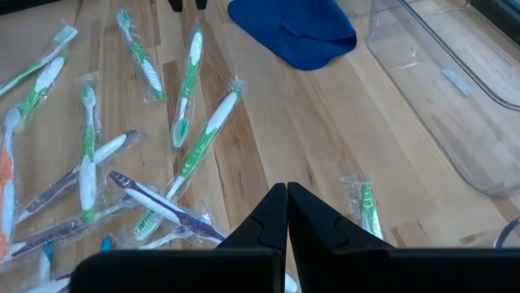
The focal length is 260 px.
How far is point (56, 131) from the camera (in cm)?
29.7
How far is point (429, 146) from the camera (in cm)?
24.7
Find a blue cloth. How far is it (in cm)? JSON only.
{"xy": [302, 28], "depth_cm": 34.0}
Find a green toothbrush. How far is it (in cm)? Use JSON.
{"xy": [193, 58], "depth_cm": 33.3}
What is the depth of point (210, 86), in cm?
31.0
